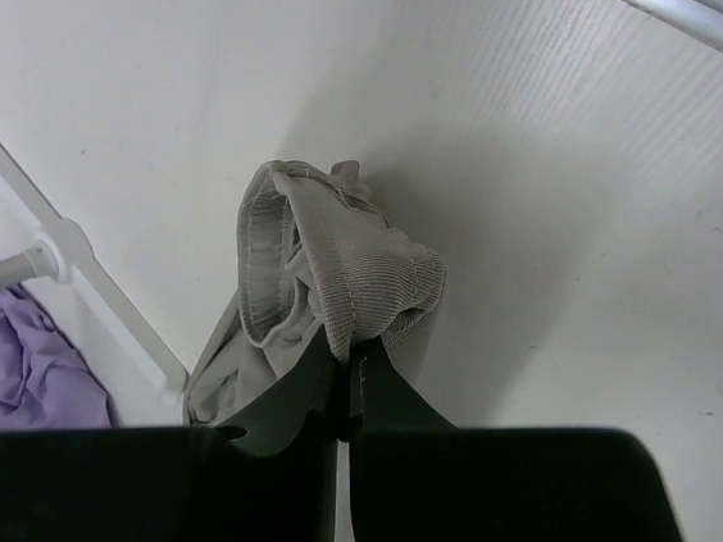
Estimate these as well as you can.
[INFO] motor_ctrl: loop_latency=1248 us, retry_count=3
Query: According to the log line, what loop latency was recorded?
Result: 1248 us
Query: Under 13 in from the camera, the spot at <367, 277>? Answer in JSON.
Result: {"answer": true}
Query: Is it point <440, 318> or point <67, 103> that's closer to the camera? Answer in JSON.
Result: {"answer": "point <440, 318>"}
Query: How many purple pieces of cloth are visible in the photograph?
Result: One purple piece of cloth is visible.
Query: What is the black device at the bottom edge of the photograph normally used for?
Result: It is normally used for grasping and holding objects.
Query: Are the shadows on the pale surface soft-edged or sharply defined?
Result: The shadows are soft-edged.
